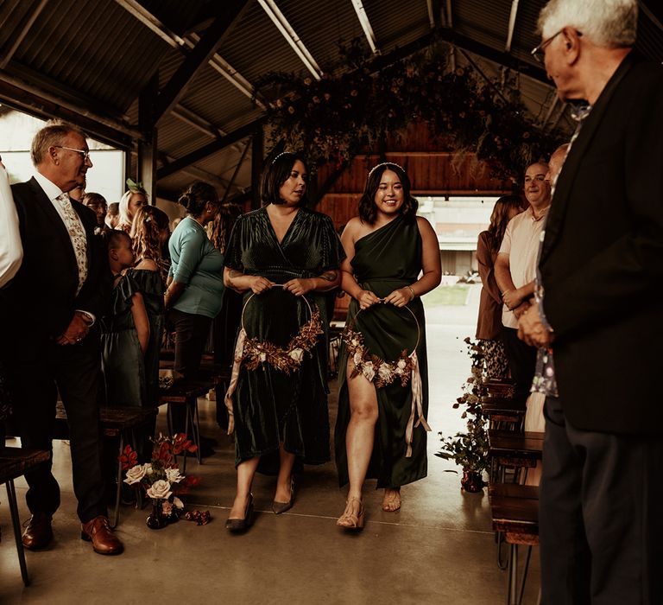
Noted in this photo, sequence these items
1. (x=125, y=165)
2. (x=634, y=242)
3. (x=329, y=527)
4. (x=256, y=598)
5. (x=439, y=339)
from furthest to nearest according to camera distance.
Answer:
1. (x=439, y=339)
2. (x=125, y=165)
3. (x=329, y=527)
4. (x=256, y=598)
5. (x=634, y=242)

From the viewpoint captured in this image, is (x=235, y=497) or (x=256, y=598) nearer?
(x=256, y=598)

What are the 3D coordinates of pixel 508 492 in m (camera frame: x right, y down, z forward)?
(0.61, 0.66, 2.49)

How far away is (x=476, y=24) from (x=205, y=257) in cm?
757

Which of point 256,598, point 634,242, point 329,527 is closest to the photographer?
point 634,242

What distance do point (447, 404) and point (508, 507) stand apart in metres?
4.78

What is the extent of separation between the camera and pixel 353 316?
369cm

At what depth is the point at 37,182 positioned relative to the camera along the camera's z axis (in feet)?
9.39

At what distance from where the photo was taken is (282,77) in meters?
5.67

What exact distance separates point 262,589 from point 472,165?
4336 millimetres

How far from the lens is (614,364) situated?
4.86ft

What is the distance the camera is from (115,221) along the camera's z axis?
16.4 feet

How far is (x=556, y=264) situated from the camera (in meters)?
1.61

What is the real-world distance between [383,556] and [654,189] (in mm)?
2185

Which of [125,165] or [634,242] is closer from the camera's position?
[634,242]

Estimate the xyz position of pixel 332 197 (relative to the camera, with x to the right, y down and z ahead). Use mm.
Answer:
(29, -2376, 16297)

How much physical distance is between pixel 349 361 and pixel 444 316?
17.2 metres

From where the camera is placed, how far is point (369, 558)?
10.1ft

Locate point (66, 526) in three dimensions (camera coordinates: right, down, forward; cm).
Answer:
(-124, 105, 337)

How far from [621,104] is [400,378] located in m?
2.33

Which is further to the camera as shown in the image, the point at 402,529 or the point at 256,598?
the point at 402,529

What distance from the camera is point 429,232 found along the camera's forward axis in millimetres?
3705

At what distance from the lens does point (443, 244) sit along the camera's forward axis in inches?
981
